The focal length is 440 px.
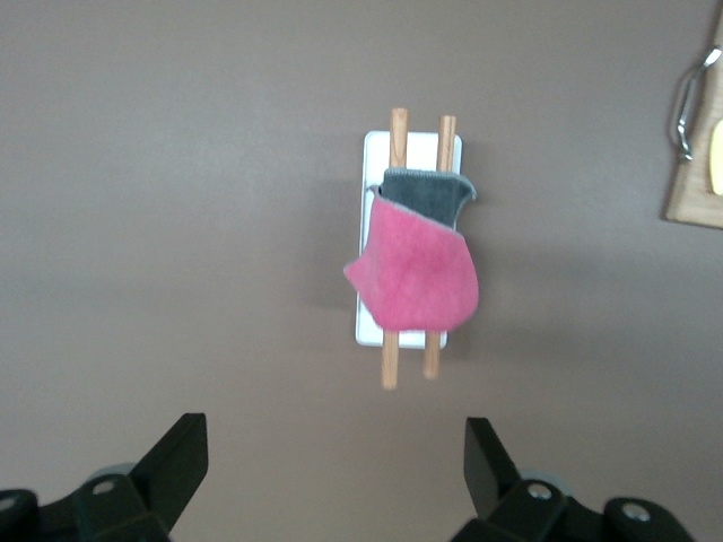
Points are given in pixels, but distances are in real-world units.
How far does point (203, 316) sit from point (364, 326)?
19.4 cm

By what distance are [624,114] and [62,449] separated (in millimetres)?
785

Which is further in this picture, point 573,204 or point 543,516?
point 573,204

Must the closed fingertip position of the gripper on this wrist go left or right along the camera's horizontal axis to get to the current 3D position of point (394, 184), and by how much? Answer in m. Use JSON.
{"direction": "right", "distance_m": 0.035}

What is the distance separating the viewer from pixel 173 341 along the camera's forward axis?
532mm

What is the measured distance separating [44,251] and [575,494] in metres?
0.71

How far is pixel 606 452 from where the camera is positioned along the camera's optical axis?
1.717 feet

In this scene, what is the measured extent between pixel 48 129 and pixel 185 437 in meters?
0.53

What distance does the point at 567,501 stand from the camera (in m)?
0.10

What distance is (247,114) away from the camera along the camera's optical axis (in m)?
0.49

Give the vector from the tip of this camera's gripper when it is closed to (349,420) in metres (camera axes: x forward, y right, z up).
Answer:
(0.371, -0.009, -0.115)

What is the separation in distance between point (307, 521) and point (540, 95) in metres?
0.58

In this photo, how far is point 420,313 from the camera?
38.2 centimetres

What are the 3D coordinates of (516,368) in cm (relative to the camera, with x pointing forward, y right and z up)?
(51.4, 17.9, -10.9)

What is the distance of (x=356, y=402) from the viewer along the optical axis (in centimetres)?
53.2

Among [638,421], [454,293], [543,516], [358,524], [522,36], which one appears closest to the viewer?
[543,516]

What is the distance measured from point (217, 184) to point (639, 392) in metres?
0.55

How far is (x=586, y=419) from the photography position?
51.9cm

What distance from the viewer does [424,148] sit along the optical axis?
18.68 inches

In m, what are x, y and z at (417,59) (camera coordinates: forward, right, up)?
(0.470, 0.056, 0.234)

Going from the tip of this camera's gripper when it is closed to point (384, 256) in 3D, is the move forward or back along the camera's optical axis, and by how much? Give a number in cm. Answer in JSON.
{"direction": "forward", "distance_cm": 20.6}

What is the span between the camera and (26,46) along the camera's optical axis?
19.17 inches

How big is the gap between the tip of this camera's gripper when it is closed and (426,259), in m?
0.23

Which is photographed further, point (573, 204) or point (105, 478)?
point (573, 204)

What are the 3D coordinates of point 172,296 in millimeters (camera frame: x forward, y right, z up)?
(523, -231, -25)

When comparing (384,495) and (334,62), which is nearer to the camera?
(334,62)

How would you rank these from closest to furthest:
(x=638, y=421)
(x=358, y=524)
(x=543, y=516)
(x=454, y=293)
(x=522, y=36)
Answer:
(x=543, y=516), (x=454, y=293), (x=522, y=36), (x=638, y=421), (x=358, y=524)
